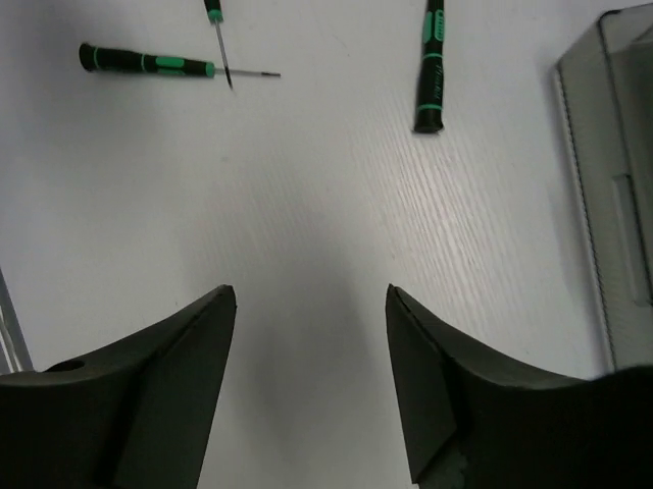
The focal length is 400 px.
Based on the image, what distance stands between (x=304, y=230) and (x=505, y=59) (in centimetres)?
17.8

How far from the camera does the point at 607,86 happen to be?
0.21 metres

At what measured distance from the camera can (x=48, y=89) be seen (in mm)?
306

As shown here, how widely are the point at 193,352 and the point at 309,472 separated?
227mm

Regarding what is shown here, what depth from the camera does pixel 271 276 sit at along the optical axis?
287mm

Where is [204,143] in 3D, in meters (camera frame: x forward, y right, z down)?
(0.292, -0.089, -0.079)

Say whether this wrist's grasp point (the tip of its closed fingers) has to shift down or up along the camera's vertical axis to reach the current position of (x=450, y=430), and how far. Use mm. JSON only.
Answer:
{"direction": "down", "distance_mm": 18}

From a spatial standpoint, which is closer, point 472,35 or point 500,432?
point 500,432

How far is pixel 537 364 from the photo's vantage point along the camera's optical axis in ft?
0.87

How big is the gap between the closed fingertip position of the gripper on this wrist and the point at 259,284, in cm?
14.6

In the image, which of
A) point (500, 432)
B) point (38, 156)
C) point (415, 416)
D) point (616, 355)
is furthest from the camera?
point (38, 156)

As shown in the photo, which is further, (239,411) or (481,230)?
(239,411)

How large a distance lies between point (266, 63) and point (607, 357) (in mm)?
308

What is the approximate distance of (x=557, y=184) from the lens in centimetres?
26.2

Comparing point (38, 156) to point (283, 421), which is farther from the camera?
point (38, 156)

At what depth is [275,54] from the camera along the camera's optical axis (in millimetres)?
284

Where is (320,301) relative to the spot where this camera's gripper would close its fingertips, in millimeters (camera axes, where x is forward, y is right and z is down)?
(134, 2, 19)

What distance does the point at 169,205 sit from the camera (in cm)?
29.6

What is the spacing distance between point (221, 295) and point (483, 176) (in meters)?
0.20

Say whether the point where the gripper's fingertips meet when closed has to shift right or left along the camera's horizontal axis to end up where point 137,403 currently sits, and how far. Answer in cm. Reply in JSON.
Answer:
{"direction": "left", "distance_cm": 2.9}

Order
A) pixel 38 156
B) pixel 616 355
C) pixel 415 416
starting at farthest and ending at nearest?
pixel 38 156 → pixel 616 355 → pixel 415 416

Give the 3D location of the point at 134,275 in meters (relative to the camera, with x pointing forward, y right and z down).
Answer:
(0.300, -0.146, 0.019)

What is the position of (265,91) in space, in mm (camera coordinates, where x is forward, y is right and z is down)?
(285, -44, -114)

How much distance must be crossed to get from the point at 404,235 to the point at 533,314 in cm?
10.0

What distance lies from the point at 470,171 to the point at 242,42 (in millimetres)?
187

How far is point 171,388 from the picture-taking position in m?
0.09

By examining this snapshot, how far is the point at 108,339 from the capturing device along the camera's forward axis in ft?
1.00
